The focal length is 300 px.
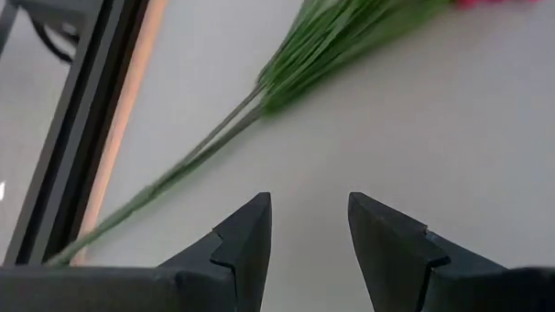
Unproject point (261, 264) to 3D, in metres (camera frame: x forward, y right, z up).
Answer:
(0.085, -0.005, -0.031)

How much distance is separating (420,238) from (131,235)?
0.143 m

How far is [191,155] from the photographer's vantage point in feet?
0.531

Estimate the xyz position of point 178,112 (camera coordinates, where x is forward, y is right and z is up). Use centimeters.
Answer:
(16.7, -5.5, 2.4)

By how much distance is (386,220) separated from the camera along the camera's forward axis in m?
0.081

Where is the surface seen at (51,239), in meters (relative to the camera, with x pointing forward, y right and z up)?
(0.149, -0.113, -0.042)

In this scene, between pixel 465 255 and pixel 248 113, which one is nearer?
pixel 465 255

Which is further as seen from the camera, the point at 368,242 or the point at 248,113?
the point at 248,113

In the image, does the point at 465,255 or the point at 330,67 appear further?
the point at 330,67

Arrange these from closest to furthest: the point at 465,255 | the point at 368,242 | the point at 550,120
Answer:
the point at 465,255
the point at 368,242
the point at 550,120

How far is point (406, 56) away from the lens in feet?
0.547

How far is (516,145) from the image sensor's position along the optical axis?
153mm

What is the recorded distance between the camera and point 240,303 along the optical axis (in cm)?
6.4

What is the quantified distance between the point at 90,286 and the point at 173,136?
0.446 feet

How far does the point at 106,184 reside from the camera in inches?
6.39

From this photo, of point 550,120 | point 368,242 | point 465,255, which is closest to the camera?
point 465,255

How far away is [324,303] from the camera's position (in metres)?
0.145

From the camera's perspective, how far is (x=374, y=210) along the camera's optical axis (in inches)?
3.45

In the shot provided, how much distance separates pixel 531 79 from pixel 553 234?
84mm

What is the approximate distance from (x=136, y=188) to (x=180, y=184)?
0.025 m

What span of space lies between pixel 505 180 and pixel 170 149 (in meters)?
0.178

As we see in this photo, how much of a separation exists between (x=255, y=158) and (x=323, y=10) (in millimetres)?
86

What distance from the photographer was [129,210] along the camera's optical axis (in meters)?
0.158
